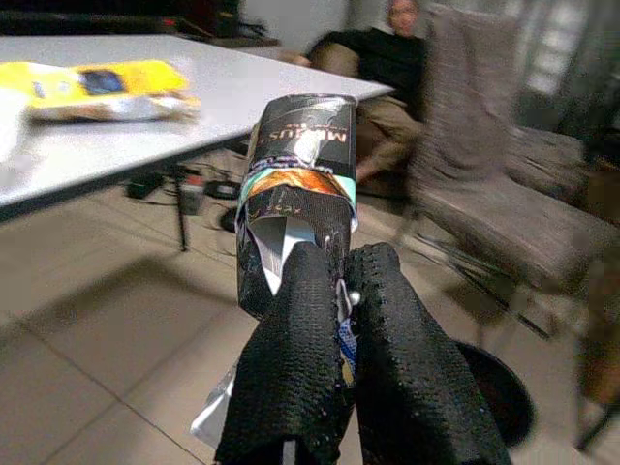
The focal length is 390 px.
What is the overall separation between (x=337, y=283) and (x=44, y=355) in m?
1.115

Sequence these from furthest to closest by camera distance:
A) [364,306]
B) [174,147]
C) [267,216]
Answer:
1. [174,147]
2. [267,216]
3. [364,306]

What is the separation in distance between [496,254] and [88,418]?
38.34 inches

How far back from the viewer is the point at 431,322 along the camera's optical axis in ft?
0.232

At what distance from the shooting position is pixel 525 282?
84.9 cm

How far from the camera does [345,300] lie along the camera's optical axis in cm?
9.2

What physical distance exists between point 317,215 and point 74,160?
12.26 inches

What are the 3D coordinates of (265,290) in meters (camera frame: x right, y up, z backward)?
(-0.013, -0.018, -0.113)

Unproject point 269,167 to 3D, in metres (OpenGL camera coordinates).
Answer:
(-0.013, 0.020, -0.127)

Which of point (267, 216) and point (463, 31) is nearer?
point (267, 216)

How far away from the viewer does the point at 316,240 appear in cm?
11.2

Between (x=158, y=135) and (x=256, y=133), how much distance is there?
29.9 centimetres

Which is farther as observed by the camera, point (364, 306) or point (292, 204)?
point (292, 204)

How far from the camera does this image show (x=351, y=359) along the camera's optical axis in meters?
0.082

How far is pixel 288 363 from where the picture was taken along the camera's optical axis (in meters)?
0.060

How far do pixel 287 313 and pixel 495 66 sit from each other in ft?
3.944

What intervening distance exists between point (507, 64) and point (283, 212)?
1201 mm

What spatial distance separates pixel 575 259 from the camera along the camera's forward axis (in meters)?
0.880

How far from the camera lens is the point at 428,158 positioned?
1.026 m

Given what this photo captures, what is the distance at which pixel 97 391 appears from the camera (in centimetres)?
88.7

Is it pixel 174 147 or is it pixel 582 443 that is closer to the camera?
pixel 174 147

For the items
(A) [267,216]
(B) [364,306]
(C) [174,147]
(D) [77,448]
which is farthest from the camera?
(D) [77,448]

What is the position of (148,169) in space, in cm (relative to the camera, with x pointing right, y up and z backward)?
(-15.1, 5.5, -36.3)
